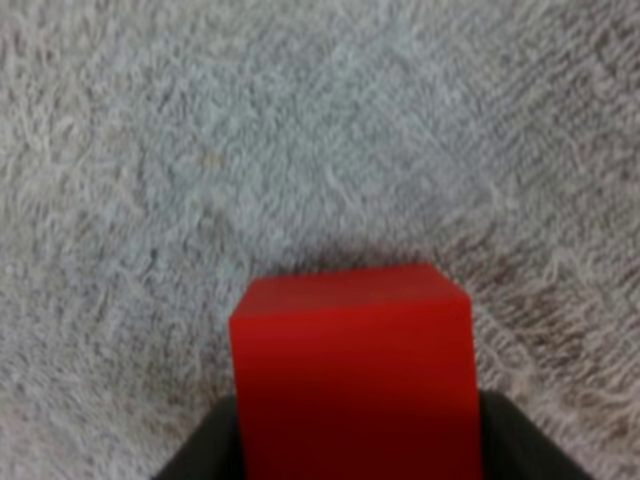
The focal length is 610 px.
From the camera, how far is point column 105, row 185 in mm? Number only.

150

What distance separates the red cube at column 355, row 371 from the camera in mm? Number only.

97

